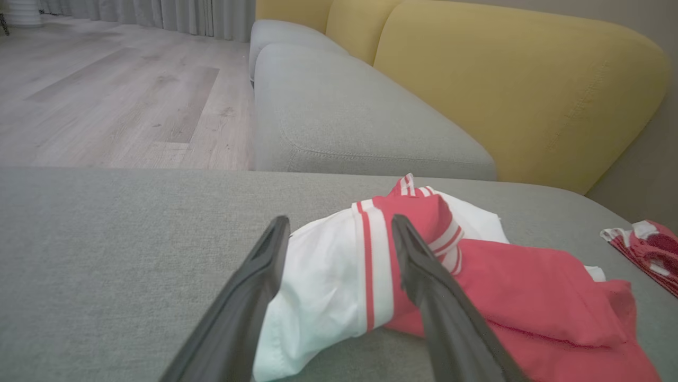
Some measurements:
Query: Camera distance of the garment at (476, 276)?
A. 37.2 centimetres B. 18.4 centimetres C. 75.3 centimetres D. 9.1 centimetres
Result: B
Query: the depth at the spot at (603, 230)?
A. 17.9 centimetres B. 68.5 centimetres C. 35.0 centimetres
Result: C
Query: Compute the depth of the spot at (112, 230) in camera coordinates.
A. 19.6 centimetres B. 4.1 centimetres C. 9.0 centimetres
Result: A
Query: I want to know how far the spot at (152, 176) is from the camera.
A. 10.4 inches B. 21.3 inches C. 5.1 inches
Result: A
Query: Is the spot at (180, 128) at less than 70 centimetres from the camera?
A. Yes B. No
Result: B
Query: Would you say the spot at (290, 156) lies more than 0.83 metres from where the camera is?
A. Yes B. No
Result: B
